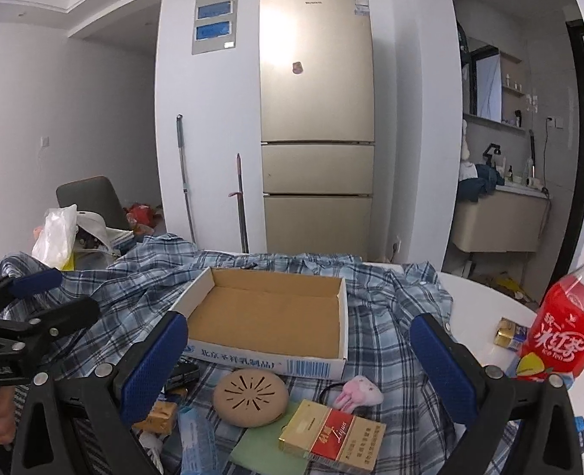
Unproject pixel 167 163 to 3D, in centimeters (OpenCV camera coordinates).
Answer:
(-92.9, -54.8, 176.3)

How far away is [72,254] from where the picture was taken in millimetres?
454

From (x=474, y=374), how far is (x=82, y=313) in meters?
0.198

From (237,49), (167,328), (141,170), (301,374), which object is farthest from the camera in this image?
(141,170)

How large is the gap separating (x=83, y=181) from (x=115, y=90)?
7.926 feet

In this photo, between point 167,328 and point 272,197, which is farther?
point 272,197

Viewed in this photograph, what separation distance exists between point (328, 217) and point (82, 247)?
1041 millimetres

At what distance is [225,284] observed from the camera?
468 mm

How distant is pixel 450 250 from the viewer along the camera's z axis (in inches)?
66.51

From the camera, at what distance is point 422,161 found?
118.1 centimetres

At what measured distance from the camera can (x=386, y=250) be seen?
6.012 feet

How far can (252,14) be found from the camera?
129.7cm

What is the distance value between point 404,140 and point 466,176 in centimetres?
43.1

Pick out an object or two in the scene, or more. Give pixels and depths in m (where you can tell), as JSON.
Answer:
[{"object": "small pink plush bunny", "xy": [358, 393], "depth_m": 0.233}, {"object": "blue tissue pack", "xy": [199, 445], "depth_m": 0.161}, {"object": "crumpled blue plaid shirt", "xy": [384, 294], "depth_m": 0.416}, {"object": "white table", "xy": [491, 307], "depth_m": 0.376}, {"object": "shallow cardboard box", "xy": [272, 316], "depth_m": 0.397}, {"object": "red soda bottle", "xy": [573, 320]}]

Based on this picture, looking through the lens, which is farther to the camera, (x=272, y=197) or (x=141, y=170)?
(x=141, y=170)

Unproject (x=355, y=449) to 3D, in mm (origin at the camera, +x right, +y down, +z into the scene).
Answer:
(54, 186, 172)

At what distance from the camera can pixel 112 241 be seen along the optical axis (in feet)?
1.891

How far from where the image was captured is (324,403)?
0.249 meters
